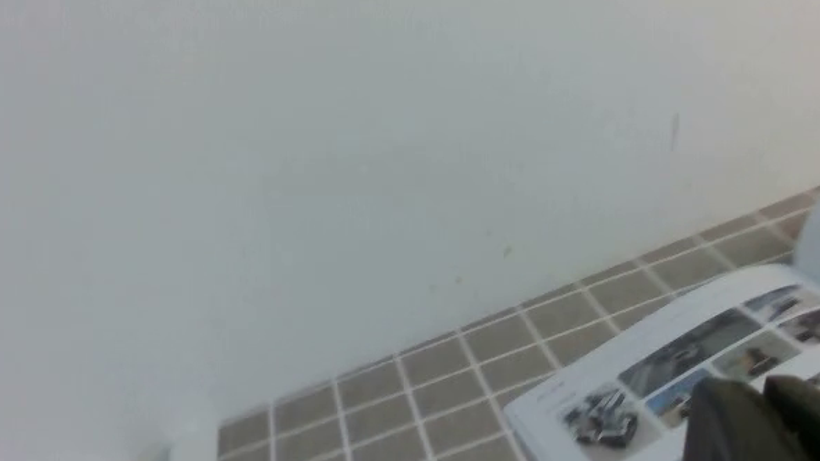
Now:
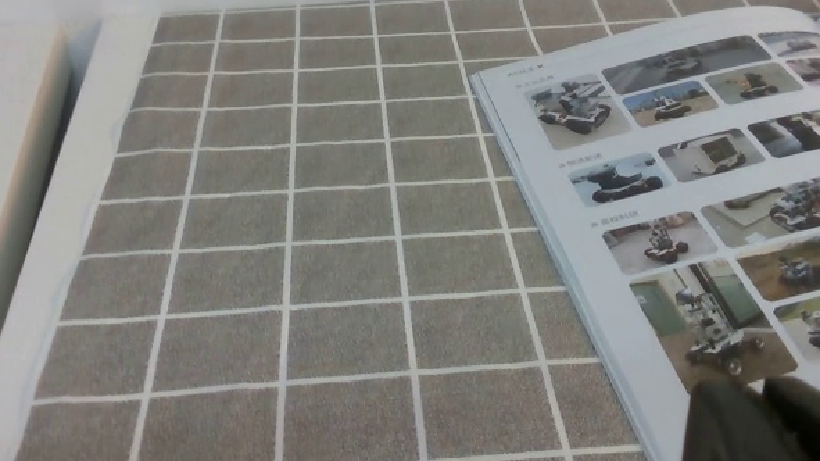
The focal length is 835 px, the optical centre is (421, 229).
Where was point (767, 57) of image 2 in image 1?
[759, 326]
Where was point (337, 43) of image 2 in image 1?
[377, 408]
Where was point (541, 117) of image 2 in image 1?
[578, 439]
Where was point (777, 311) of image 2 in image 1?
out of view
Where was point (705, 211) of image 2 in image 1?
out of view
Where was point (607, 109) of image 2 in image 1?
[633, 417]
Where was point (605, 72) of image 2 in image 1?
[621, 377]
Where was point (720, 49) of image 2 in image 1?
[714, 328]
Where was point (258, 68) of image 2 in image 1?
[314, 456]
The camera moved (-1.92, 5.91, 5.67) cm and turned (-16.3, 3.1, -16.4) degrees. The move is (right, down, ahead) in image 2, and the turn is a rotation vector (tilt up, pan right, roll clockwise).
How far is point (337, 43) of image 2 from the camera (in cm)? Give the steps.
In image 1: (377, 408)
Lens distortion: small
Corrected for the turn = (377, 408) rotated by (16.3, -3.1, 16.4) degrees = (318, 145)
Shift in y = 145 - 43 = 102 px
Pixels from centre = 145 - 229 = -84 px
Depth = (focal length * move down - pixels from centre * move ahead) / shift = (835 * 5.91 - (-84) * 5.67) / 102 = (4934.85 - (-476.28)) / 102 = 5411.13 / 102 = 53.1 cm
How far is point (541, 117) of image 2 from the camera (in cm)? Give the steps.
In image 1: (578, 439)
Lens distortion: small
Corrected for the turn = (578, 439) rotated by (16.3, -3.1, 16.4) degrees = (498, 227)
Shift in y = 227 - 117 = 110 px
Pixels from centre = 227 - 229 = -2 px
Depth = (focal length * move down - pixels from centre * move ahead) / shift = (835 * 5.91 - (-2) * 5.67) / 110 = (4934.85 - (-11.34)) / 110 = 4946.19 / 110 = 45.0 cm
